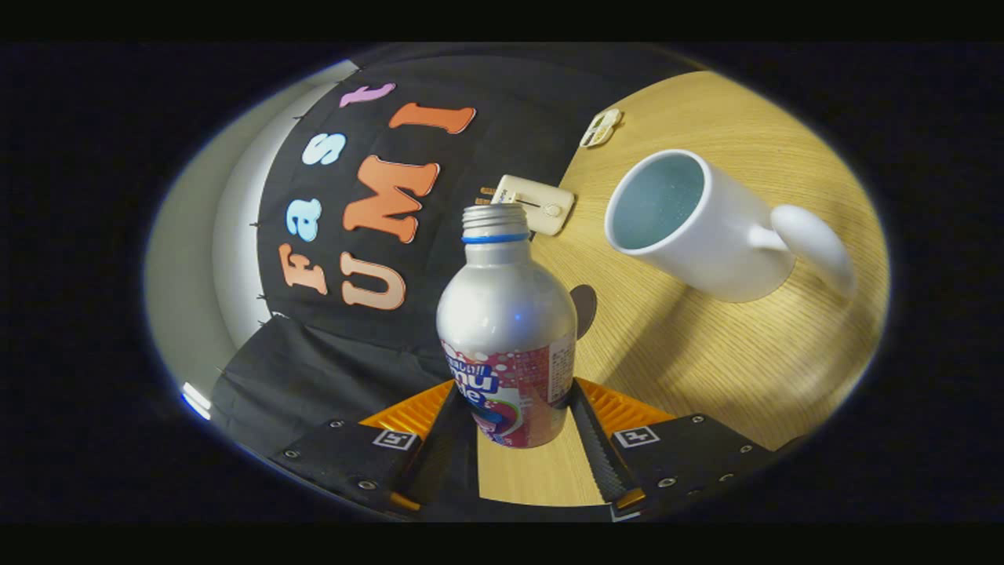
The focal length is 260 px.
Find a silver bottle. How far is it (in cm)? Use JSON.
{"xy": [507, 322], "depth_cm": 9.8}
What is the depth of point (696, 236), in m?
0.077
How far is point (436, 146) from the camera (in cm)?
69.0
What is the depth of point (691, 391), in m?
0.119
